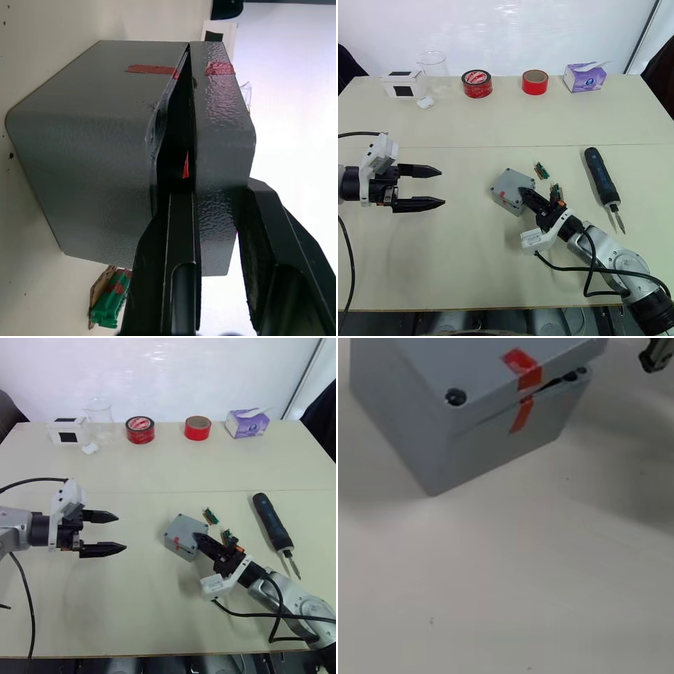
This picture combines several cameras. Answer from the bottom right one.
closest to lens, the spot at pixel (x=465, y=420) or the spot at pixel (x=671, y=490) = The spot at pixel (x=465, y=420).
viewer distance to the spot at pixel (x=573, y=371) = 24.7 centimetres.
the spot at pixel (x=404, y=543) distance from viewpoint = 23.2 centimetres.
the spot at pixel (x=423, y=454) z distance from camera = 23.5 centimetres.
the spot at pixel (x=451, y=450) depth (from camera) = 22.3 centimetres.
